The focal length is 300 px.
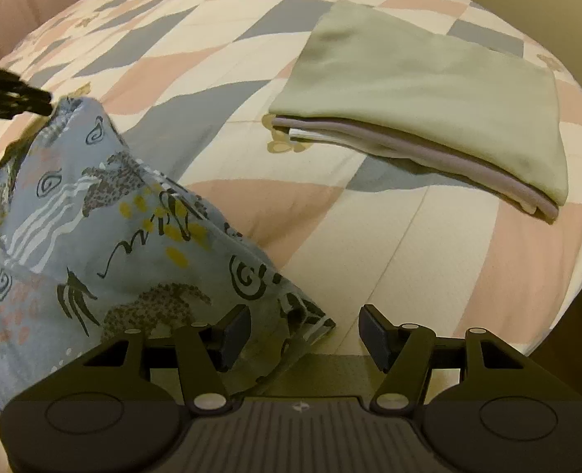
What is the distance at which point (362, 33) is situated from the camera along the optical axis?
231 mm

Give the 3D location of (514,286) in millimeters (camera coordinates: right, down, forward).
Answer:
(160, 37, 170)

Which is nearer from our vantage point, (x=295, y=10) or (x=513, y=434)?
(x=513, y=434)

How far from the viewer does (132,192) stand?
197 mm

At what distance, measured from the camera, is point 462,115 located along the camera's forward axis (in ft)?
0.632

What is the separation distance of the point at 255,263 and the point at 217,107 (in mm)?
167

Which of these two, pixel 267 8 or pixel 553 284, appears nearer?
pixel 553 284

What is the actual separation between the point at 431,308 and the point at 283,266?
0.320 ft

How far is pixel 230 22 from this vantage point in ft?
1.125

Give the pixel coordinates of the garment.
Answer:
(99, 251)

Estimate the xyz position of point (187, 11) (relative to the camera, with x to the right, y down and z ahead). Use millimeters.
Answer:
(-177, -373, 378)

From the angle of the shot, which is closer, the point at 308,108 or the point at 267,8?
the point at 308,108

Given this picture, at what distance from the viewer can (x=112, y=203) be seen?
7.67 inches

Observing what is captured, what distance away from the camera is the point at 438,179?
210mm

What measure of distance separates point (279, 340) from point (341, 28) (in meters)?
0.269

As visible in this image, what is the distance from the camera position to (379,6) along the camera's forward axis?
1.138 feet

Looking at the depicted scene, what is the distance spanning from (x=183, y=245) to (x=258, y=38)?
0.287 meters

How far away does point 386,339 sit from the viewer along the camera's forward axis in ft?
0.304
